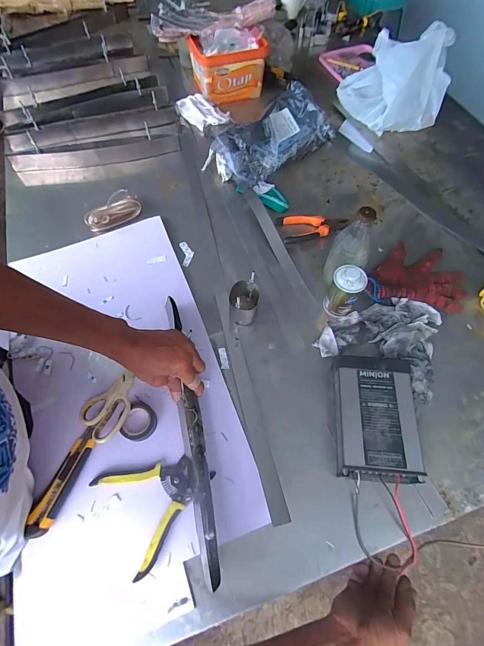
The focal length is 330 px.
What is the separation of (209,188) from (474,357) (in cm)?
65.7

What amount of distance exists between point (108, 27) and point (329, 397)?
1474mm

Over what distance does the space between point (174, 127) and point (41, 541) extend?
3.125 ft

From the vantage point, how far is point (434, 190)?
0.768 m

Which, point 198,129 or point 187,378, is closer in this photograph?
point 187,378

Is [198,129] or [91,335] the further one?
[198,129]

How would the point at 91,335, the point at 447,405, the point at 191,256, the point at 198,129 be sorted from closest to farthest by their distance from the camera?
the point at 91,335, the point at 447,405, the point at 191,256, the point at 198,129

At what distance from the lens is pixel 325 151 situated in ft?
2.725

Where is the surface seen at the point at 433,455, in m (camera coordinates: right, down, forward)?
(0.292, 0.202, 0.506)

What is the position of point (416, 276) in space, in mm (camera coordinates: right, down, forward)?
(336, -89, 640)

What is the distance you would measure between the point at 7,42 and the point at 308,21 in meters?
0.969

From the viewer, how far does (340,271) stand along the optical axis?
558mm

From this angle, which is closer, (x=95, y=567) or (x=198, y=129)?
(x=95, y=567)

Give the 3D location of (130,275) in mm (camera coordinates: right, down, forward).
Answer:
(-221, -95, 656)

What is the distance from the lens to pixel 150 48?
1.113 meters

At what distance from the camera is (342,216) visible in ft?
2.330

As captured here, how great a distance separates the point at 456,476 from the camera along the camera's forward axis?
1.614ft

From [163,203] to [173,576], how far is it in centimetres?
69.5

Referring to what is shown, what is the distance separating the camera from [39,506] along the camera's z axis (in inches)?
17.90

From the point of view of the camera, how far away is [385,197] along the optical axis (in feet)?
2.458

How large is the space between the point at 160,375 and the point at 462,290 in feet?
1.909

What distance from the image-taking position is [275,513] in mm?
436

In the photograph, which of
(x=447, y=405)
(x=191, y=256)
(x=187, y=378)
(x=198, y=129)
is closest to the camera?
(x=187, y=378)
